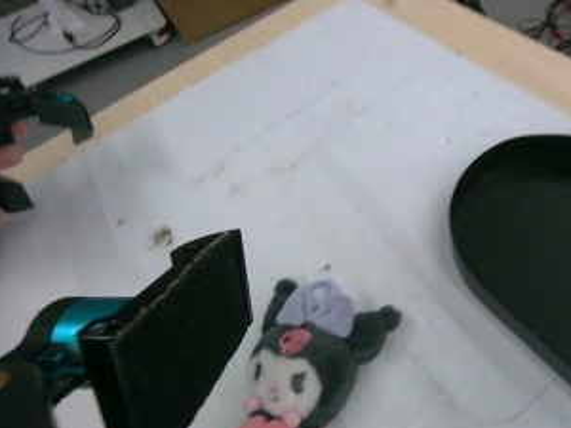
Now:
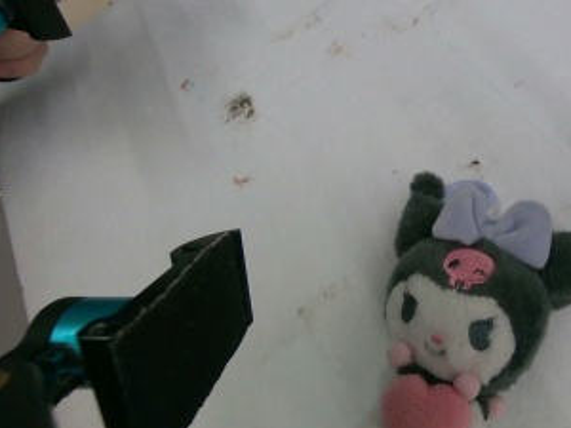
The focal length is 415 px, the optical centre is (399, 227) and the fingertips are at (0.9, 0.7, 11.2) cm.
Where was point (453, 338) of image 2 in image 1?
[281, 388]
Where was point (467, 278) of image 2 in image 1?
[292, 348]
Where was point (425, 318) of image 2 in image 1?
[265, 377]
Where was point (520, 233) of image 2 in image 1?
[330, 315]
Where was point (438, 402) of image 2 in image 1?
out of view
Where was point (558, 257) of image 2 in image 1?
[359, 329]
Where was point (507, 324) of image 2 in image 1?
[314, 374]
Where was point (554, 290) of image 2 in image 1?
[356, 350]
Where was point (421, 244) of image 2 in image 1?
[271, 329]
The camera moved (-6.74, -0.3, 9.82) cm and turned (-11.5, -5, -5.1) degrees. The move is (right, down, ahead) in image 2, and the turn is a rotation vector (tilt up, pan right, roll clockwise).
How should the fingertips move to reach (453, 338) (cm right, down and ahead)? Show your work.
Match in image 1: (281, 388)
Lens distortion: small
Without the rotation = (281, 388) rotated by (11.5, 5, 5.1) degrees = (315, 287)
Disparity in x = 315 - 453 = -138 px
Pixels from centre = 315 - 399 = -84 px
Depth = (focal length * move right - pixels from centre * move ahead) / disparity = (415 * (-6.74) - (-84) * 9.82) / (-138) = (-2797.1 - (-824.88)) / (-138) = -1972.22 / (-138) = 14.3 cm
Right of the camera = (x - centre x) * depth / focal length = (453 - 399) * 14.3 / 415 = 1.9 cm
Down from the camera = (y - centre y) * depth / focal length = (338 - 227) * 14.3 / 415 = 3.8 cm
From the fingertips = (right, down, depth) - fingertips = (1.9, 3.8, 14.3) - (0.9, 0.7, 11.2) = (1.0, 3.1, 3.1) cm
Between the fingers? no
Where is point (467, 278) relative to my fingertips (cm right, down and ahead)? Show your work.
Match in image 1: (292, 348)
Lens distortion: small
Without the rotation = (292, 348) rotated by (11.5, 5, 5.1) degrees = (327, 252)
Disparity in x = 327 - 467 = -140 px
Pixels from centre = 327 - 399 = -72 px
Depth = (focal length * move right - pixels from centre * move ahead) / disparity = (415 * (-6.74) - (-72) * 9.82) / (-140) = (-2797.1 - (-707.04)) / (-140) = -2090.06 / (-140) = 14.9 cm
Right of the camera = (x - centre x) * depth / focal length = (467 - 399) * 14.9 / 415 = 2.4 cm
Down from the camera = (y - centre y) * depth / focal length = (278 - 227) * 14.9 / 415 = 1.8 cm
From the fingertips = (right, down, depth) - fingertips = (2.4, 1.8, 14.9) - (0.9, 0.7, 11.2) = (1.5, 1.1, 3.7) cm
Between the fingers? no
